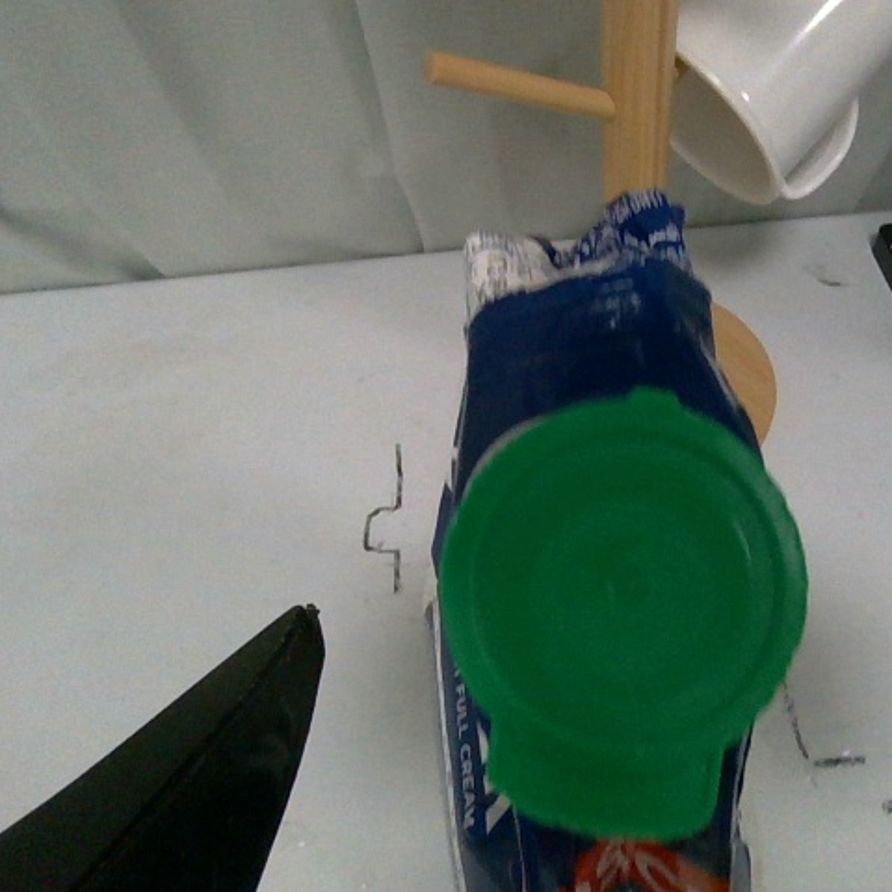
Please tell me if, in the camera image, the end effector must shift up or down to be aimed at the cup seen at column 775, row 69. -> up
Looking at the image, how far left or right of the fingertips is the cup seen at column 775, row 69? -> 59 mm right
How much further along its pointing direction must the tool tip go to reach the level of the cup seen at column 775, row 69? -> approx. 163 mm
